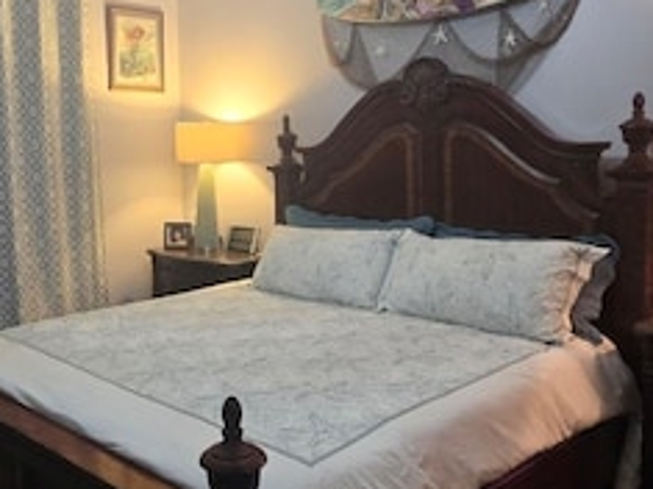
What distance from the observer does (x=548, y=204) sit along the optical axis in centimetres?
306

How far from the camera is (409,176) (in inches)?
134

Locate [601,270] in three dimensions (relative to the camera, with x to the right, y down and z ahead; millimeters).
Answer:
(952, 87, 2869)

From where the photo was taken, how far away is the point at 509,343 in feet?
8.39

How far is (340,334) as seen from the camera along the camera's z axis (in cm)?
262

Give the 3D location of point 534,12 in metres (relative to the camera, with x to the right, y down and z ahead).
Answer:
(0.81, -0.93, 3.14)

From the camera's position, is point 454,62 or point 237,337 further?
point 454,62

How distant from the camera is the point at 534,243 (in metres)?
2.80

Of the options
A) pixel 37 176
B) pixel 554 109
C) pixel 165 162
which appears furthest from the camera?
pixel 165 162

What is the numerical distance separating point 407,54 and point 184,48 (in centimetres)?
155

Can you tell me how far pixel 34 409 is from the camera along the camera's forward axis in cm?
208

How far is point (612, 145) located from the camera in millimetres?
3027

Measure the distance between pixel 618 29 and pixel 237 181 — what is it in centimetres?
213

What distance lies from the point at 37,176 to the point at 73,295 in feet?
2.26

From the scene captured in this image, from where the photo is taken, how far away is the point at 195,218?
14.2ft

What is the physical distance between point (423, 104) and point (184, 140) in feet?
4.51

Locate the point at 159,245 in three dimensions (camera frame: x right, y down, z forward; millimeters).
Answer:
(-1031, 6, 4531)

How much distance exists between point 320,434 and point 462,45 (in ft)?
6.96

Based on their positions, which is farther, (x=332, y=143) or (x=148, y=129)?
(x=148, y=129)

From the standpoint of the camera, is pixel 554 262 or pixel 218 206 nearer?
pixel 554 262

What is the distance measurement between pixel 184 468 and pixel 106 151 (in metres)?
2.86

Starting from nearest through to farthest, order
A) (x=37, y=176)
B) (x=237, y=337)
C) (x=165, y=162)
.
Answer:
(x=237, y=337)
(x=37, y=176)
(x=165, y=162)

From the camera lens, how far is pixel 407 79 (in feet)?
11.1
